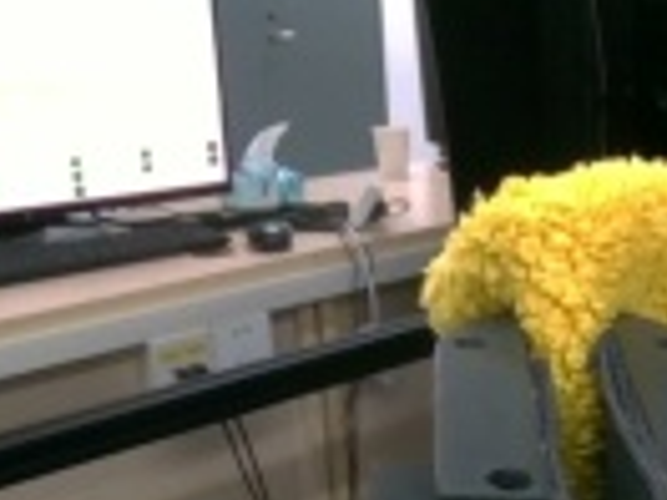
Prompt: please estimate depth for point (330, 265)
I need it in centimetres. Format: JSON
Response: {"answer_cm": 150.8}

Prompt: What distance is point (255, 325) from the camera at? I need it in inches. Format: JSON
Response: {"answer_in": 57.0}

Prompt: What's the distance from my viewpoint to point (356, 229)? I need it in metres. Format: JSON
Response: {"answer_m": 1.624}

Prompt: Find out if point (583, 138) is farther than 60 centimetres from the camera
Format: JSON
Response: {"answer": true}

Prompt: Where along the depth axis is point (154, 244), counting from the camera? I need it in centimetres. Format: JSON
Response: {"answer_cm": 154.3}

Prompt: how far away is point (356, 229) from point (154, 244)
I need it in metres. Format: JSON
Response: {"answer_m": 0.290}

